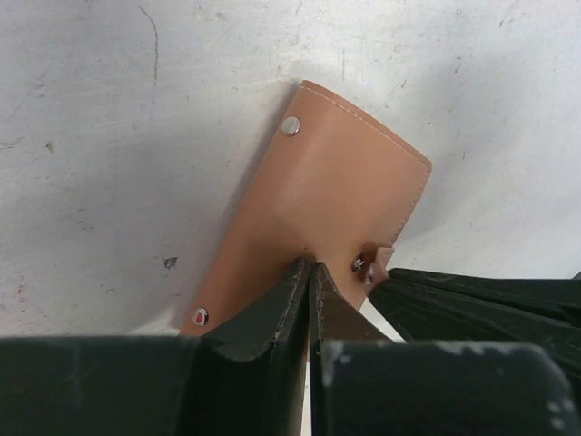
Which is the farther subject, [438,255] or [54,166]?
[438,255]

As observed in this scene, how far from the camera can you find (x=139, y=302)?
0.461 feet

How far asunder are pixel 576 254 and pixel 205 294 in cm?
44.6

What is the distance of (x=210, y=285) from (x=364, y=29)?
11.2 centimetres

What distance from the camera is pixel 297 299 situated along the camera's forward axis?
3.97 inches

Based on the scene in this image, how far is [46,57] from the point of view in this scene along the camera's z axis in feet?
0.328

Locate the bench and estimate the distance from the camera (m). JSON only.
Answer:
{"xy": [76, 110], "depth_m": 0.108}

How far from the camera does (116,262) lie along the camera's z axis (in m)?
0.130

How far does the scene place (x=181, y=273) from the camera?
145 mm

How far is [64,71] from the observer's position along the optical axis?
10.3 centimetres

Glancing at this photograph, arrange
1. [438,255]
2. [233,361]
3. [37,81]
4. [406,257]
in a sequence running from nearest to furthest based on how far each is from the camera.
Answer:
[233,361]
[37,81]
[406,257]
[438,255]

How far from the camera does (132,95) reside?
11.4 centimetres

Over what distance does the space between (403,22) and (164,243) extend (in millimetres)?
125

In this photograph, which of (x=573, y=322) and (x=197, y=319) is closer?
(x=573, y=322)

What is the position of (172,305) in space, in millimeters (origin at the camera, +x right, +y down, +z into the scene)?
(-43, 33, 149)

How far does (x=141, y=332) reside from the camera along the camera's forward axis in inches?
5.76

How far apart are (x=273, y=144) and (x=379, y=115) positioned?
5.6cm

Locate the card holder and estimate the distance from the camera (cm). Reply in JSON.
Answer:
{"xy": [330, 190], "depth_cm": 14.2}

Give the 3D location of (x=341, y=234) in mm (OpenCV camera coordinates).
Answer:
(20, 7, 152)
